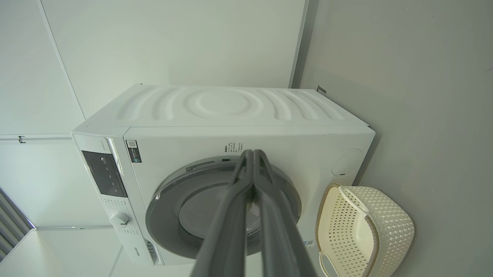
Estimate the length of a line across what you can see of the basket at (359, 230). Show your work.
Real size ≈ 27.9 cm
Opposite edges: (316, 230), (414, 230)
Apparent size = 414 - 316 = 98 px
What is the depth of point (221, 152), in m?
0.48
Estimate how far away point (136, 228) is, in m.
0.59
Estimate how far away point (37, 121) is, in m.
0.93
